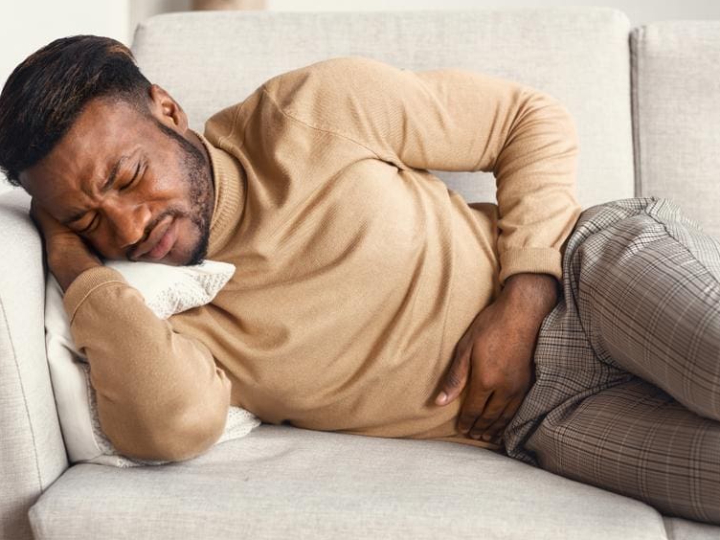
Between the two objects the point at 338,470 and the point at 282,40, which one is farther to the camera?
the point at 282,40

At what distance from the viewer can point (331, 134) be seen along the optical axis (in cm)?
146

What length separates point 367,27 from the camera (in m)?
1.80

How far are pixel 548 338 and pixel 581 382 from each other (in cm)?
7

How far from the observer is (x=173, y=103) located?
147cm

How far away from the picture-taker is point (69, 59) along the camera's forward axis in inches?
51.3

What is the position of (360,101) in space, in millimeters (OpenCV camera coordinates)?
(1, -248, 1485)

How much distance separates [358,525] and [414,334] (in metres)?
0.37

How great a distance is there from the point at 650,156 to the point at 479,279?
0.51 metres

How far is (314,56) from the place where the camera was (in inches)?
70.4

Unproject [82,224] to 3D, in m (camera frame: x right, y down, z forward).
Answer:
(-0.37, -0.06, 1.32)

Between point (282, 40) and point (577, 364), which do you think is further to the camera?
point (282, 40)

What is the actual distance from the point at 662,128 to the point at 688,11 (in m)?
1.46

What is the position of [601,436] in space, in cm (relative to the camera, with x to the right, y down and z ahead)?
(29, 20, 124)

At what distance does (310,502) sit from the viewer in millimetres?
1118

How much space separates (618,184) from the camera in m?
1.73

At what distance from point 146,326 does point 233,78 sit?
700 millimetres

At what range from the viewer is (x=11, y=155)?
4.23 feet

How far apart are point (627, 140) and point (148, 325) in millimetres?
957

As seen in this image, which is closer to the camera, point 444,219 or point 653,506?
point 653,506

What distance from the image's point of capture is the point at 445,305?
1407mm

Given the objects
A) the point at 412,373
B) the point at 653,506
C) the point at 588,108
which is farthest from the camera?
the point at 588,108

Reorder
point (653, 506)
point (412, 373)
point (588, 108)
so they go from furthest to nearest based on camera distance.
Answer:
point (588, 108)
point (412, 373)
point (653, 506)
